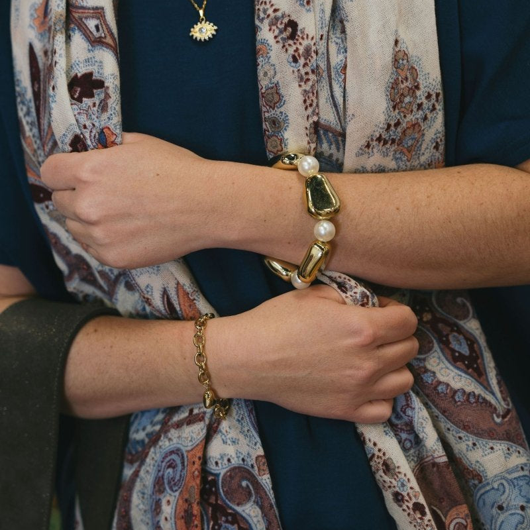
Input: What's the distance from my viewpoint to the gold jewelry near (318, 210), in metres? A rough figure will do.
Output: 0.52 m
Input: Quick one: depth of the gold link chain near (204, 372), in metres? A rough figure will do.
Output: 0.55 m
Input: the depth at point (46, 219), in metres? A rough figure will do.
Output: 0.59 m
Input: How far is the gold link chain near (204, 372) to the gold jewelry near (318, 210), in metres? A rough figure will do.
Output: 0.12 m
Input: depth from camera for point (295, 454)
Measure in metres. A rough figure will do.
Output: 0.56 m
